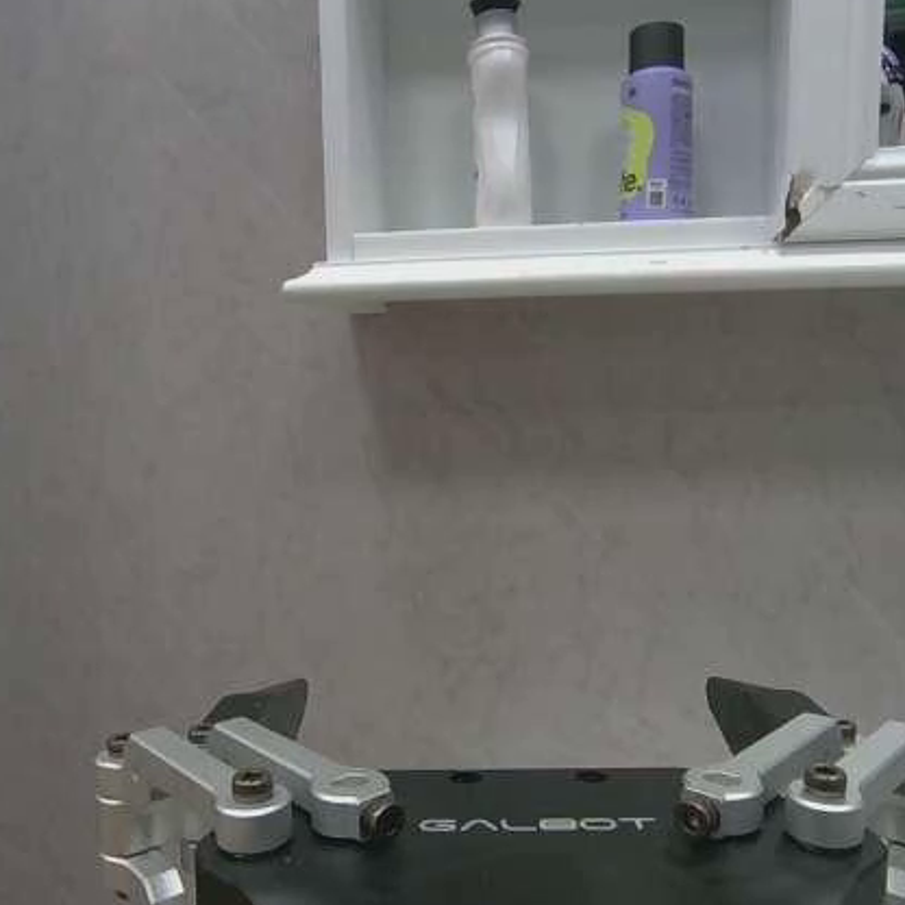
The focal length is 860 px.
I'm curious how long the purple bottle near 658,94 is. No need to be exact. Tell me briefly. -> Approximately 12 cm.
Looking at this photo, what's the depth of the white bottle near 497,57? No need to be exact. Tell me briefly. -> 52 cm or so.
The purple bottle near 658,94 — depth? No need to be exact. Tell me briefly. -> Roughly 50 cm.
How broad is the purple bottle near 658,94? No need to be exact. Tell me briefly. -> It's about 4 cm across.
